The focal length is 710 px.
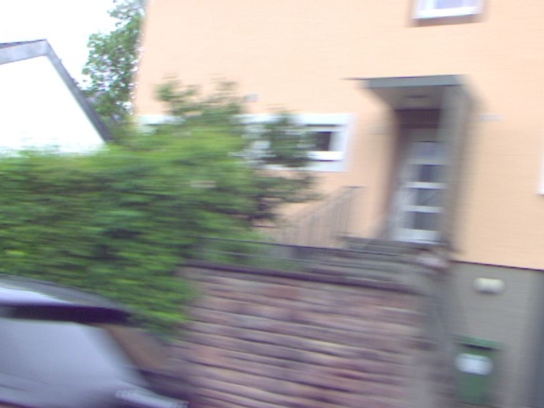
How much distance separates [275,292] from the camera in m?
7.75

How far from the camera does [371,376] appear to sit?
7.02m

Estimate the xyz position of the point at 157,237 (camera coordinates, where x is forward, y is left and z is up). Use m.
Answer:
(8.62, 1.37, -0.39)

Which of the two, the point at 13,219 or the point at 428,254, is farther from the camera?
the point at 428,254

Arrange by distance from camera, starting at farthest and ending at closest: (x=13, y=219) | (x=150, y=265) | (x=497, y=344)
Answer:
(x=497, y=344) → (x=13, y=219) → (x=150, y=265)

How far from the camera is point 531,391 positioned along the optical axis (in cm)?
1091

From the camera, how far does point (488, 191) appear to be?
11880 mm

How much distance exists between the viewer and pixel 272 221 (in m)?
11.5

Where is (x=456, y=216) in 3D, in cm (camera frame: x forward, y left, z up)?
(1173, -304, -20)

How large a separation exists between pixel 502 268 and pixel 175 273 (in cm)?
562

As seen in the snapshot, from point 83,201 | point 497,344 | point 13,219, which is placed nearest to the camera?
point 83,201

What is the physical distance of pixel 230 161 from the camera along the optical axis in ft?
29.5

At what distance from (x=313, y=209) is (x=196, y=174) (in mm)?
4063

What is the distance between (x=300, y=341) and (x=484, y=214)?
5554mm

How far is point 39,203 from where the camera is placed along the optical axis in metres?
9.85

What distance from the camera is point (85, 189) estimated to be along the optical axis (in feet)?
31.0

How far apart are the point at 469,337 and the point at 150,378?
8.19 metres

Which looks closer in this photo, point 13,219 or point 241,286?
point 241,286

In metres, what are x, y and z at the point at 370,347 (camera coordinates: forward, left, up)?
(7.06, -1.00, -1.40)

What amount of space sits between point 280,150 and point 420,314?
13.0ft

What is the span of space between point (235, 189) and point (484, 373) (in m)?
4.78

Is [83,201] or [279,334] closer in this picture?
[279,334]

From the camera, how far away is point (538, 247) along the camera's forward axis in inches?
444
